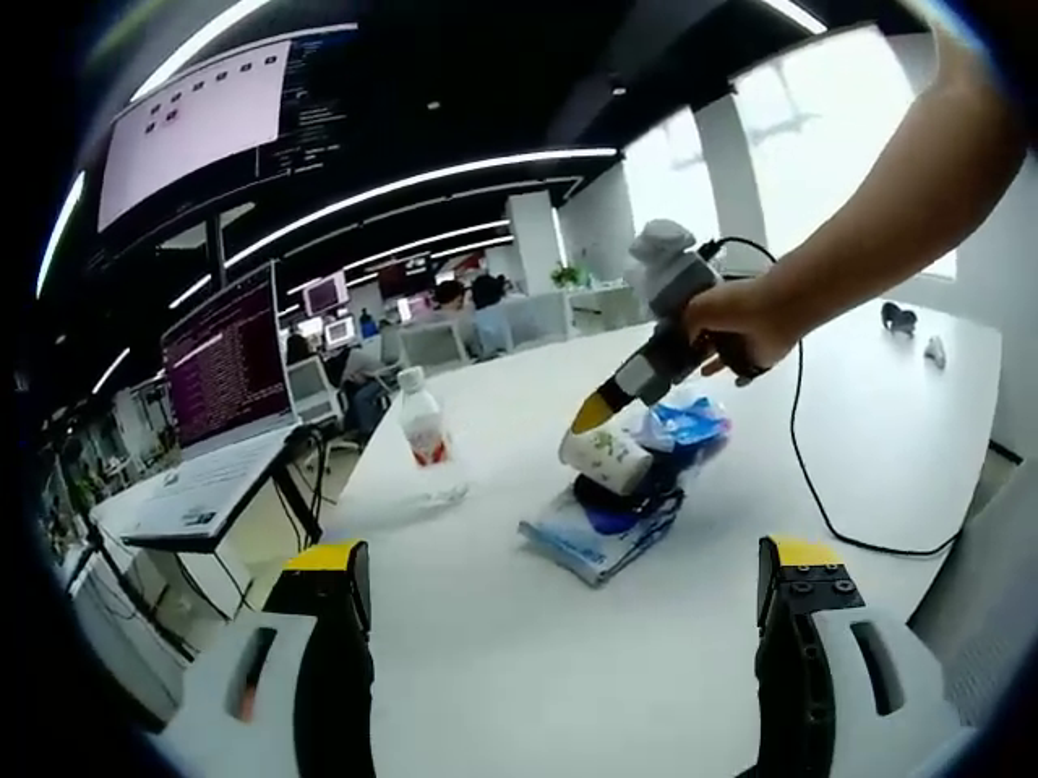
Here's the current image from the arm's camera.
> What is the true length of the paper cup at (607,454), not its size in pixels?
Around 9.2 centimeters long.
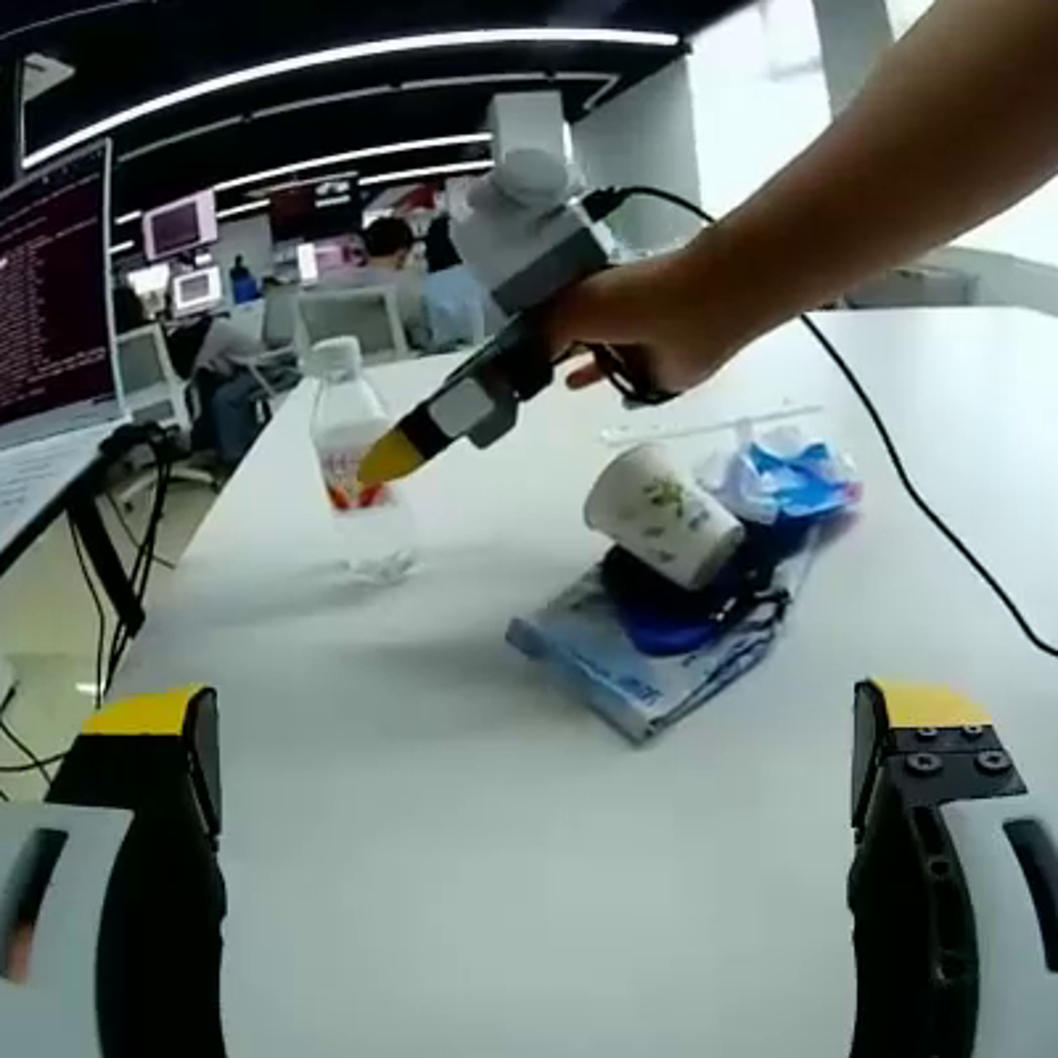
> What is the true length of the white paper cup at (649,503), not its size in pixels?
Around 9.2 centimeters long.
